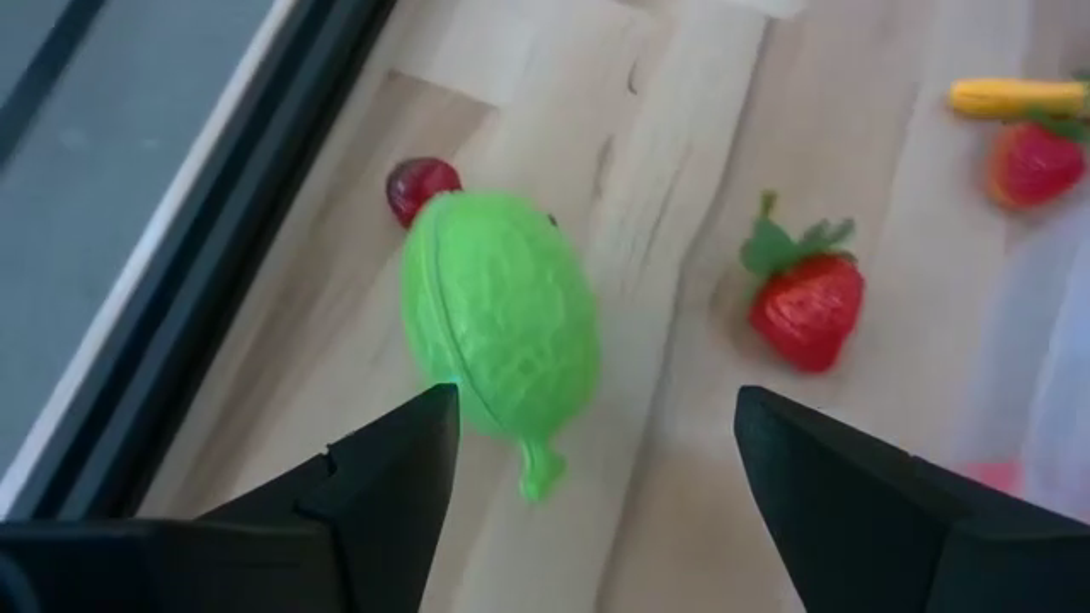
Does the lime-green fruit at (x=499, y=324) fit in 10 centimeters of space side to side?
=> yes
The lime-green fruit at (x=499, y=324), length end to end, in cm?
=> 7.0
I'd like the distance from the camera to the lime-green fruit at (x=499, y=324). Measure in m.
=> 0.137
